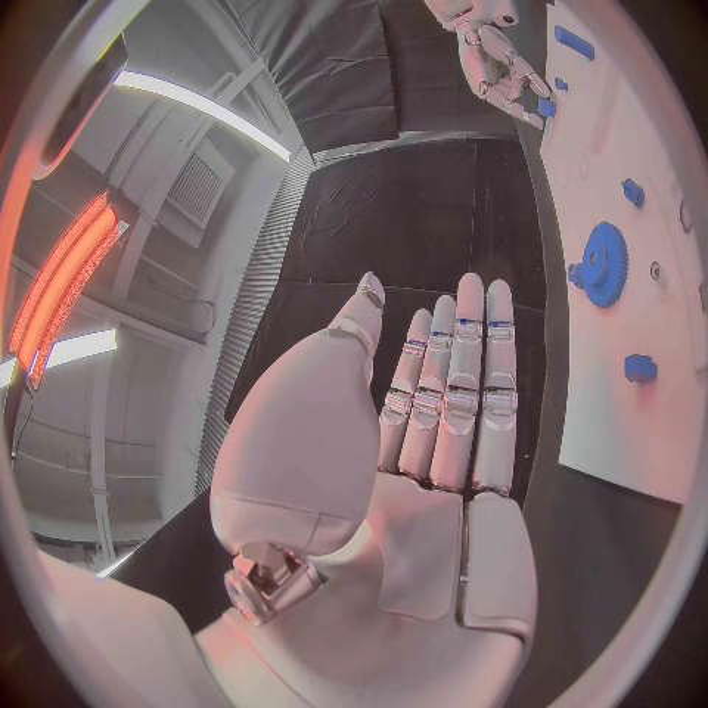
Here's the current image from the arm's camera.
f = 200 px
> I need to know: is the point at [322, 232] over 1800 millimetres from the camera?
No
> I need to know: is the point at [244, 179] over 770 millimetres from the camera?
Yes
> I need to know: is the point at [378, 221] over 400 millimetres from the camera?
Yes
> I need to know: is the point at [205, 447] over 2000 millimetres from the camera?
No
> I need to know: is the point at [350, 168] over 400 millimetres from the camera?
Yes
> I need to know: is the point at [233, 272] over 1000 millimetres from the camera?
Yes
